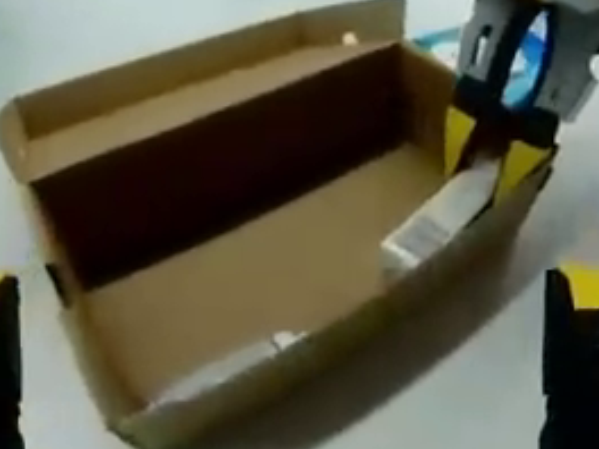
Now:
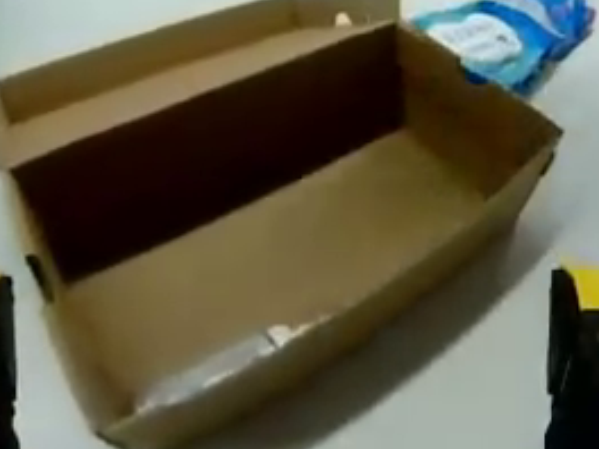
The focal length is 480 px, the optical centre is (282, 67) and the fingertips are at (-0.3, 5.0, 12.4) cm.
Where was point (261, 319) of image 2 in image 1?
[270, 324]
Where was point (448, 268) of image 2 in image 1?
[452, 274]
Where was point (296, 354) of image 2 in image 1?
[301, 357]
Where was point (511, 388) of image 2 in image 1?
[512, 388]
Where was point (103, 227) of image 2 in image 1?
[120, 237]
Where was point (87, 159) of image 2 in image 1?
[105, 174]
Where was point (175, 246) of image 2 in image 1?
[192, 255]
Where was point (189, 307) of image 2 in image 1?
[202, 312]
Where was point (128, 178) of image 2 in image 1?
[144, 191]
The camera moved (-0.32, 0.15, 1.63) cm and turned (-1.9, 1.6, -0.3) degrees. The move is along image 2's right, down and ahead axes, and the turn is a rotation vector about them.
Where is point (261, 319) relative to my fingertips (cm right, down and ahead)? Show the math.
In image 1: (270, 324)
Lens distortion: too large to triangulate
Depth by eye ~ 25.0 cm
Right of the camera ~ -1.2 cm
Down from the camera ~ 14.6 cm
Offset = (right, down, depth) - fingertips = (-1.2, 14.6, 25.0) - (-0.3, 5.0, 12.4) = (-0.9, 9.6, 12.6) cm
Would the fingertips close on that exact spot? no
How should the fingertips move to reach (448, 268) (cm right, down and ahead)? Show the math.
In image 1: (452, 274)
Lens distortion: too large to triangulate
Depth by eye ~ 24.9 cm
Right of the camera ~ 9.6 cm
Down from the camera ~ 11.7 cm
Offset = (right, down, depth) - fingertips = (9.6, 11.7, 24.9) - (-0.3, 5.0, 12.4) = (9.9, 6.7, 12.5) cm
Would the fingertips close on that exact spot? no
